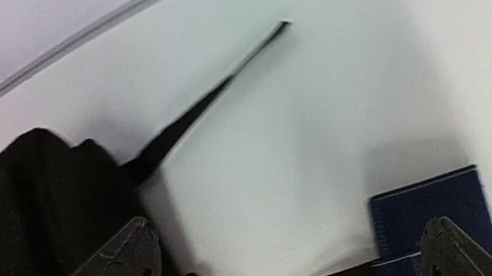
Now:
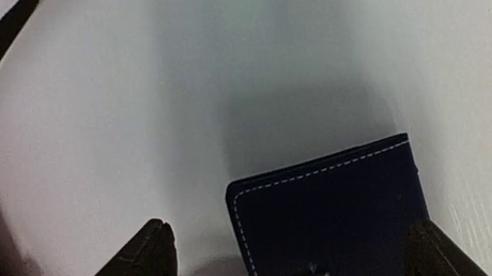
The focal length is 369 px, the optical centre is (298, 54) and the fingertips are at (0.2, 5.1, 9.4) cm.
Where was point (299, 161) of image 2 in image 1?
[410, 183]
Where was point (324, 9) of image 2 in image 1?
[426, 88]
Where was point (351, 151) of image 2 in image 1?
[441, 176]
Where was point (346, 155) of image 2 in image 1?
[437, 178]
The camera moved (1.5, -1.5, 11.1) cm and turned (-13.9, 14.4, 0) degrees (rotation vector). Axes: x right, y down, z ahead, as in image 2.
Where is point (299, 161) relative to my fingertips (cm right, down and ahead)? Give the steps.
In image 1: (410, 183)
Lens distortion: too large to triangulate
Estimated depth ≈ 15.1 cm
Right of the camera = (x - centre x) * depth / focal length = (299 - 298) * 15.1 / 369 = 0.0 cm
Down from the camera = (y - centre y) * depth / focal length = (161 - 54) * 15.1 / 369 = 4.4 cm
From the fingertips = (right, down, depth) - fingertips = (0.0, 4.4, 15.1) - (0.2, 5.1, 9.4) = (-0.2, -0.7, 5.7) cm
Between the fingers? no
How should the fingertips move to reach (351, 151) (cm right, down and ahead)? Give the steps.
In image 1: (441, 176)
Lens distortion: too large to triangulate
Estimated depth ≈ 13.7 cm
Right of the camera = (x - centre x) * depth / focal length = (351 - 298) * 13.7 / 369 = 2.0 cm
Down from the camera = (y - centre y) * depth / focal length = (151 - 54) * 13.7 / 369 = 3.6 cm
From the fingertips = (right, down, depth) - fingertips = (2.0, 3.6, 13.7) - (0.2, 5.1, 9.4) = (1.8, -1.5, 4.3) cm
Between the fingers? no
